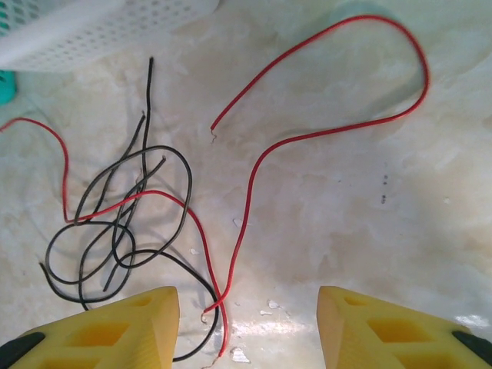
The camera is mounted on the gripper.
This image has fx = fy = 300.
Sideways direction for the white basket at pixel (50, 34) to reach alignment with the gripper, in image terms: right.
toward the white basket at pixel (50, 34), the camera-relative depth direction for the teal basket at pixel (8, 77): closer
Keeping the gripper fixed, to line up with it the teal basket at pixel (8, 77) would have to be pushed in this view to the right.
